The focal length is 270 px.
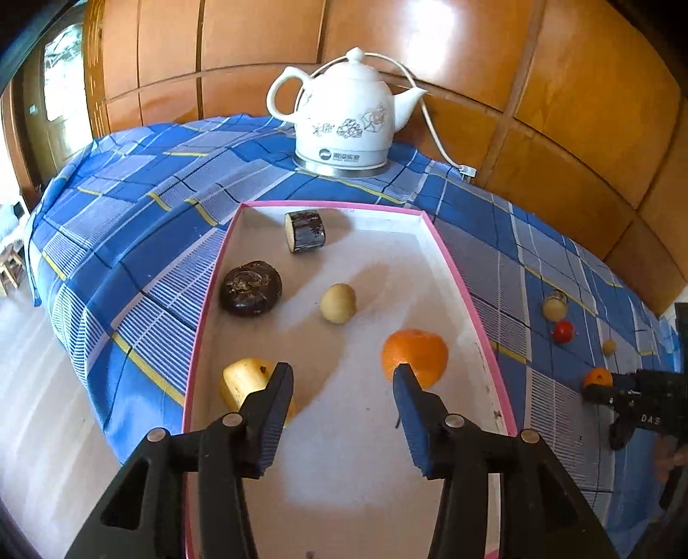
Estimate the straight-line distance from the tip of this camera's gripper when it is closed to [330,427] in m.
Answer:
0.043

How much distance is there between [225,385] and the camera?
13.4 centimetres

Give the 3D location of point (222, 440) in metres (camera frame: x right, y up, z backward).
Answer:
(-0.035, -0.041, -0.063)

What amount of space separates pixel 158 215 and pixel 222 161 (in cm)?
13.6

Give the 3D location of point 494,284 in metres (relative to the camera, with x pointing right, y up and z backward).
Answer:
(0.165, 0.017, -0.252)

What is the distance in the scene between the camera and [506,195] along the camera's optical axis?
0.434m

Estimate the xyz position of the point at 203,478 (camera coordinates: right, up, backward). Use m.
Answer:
(-0.035, -0.045, -0.048)

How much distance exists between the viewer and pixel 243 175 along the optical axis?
0.307 m

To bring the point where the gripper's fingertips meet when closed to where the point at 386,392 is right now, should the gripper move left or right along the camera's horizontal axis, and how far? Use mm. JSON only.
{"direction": "right", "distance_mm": 29}

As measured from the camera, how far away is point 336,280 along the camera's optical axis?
0.217m

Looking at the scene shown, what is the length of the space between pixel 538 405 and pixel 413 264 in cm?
17.6

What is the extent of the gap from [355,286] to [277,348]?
82 mm

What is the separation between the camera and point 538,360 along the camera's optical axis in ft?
0.648

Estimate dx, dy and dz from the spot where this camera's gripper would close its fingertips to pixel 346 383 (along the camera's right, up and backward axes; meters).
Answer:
(0.003, -0.018, -0.032)

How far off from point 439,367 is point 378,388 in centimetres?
4.2

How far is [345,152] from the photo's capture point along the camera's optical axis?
1.045 ft

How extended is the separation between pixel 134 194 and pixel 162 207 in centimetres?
11.0

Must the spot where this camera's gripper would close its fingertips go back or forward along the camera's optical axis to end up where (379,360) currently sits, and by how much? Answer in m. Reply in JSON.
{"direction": "forward", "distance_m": 0.046}

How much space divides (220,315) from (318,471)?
12.2 centimetres

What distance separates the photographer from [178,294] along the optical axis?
187 millimetres

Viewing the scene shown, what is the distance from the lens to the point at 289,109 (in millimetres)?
488

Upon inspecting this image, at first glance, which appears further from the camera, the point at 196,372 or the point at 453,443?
the point at 196,372

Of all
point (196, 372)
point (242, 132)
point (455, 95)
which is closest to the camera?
point (196, 372)

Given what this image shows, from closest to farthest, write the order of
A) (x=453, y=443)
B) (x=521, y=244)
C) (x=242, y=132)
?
(x=453, y=443), (x=521, y=244), (x=242, y=132)

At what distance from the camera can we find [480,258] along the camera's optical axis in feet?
0.900

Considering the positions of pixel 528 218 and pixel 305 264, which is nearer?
pixel 305 264

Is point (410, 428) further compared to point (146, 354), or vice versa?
point (146, 354)
